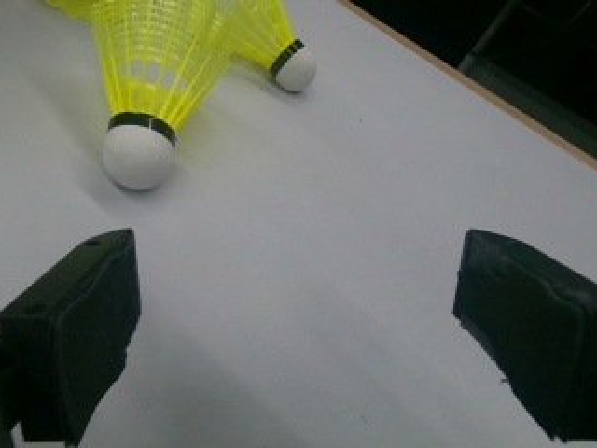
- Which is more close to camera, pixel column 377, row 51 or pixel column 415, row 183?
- Pixel column 415, row 183
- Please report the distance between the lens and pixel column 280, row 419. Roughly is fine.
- 12 centimetres
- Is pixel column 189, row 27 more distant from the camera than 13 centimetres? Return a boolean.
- True
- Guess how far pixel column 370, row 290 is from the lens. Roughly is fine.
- 17 centimetres
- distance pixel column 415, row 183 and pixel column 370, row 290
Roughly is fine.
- 9 centimetres
